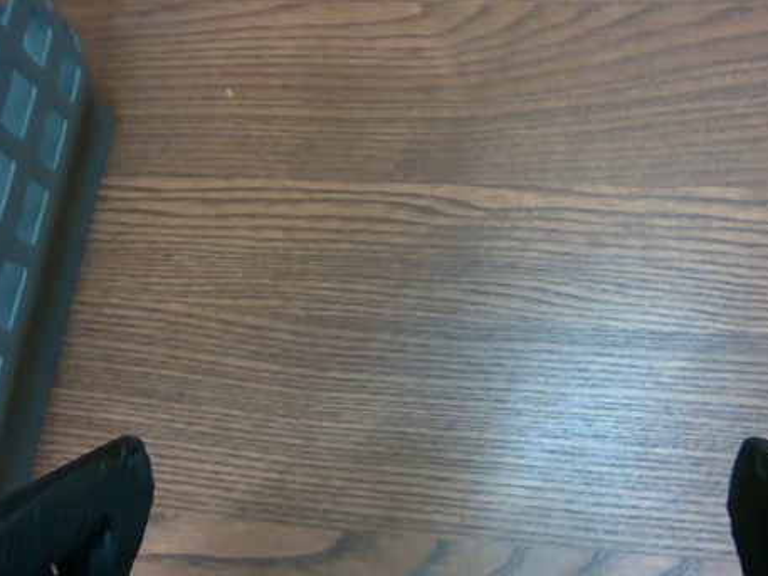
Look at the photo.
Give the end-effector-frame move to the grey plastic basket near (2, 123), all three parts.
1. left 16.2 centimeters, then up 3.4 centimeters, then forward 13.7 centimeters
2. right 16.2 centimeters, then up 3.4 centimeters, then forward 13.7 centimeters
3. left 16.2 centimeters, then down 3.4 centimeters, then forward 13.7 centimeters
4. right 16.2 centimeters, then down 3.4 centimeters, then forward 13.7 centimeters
1.
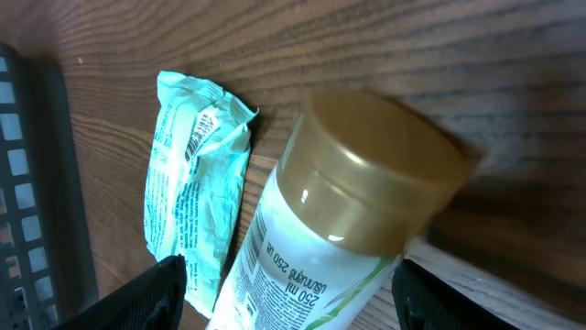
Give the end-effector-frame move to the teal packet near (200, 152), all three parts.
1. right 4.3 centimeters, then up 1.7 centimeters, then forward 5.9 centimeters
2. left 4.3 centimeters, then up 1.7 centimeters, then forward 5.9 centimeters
2.
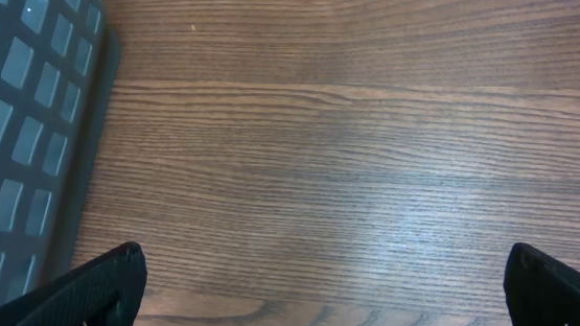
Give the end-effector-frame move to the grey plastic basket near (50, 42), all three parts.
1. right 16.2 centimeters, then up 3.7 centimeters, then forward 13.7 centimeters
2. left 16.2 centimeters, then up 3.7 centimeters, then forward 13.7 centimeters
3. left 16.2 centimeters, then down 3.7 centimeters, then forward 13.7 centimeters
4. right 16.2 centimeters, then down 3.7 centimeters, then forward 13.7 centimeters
2.
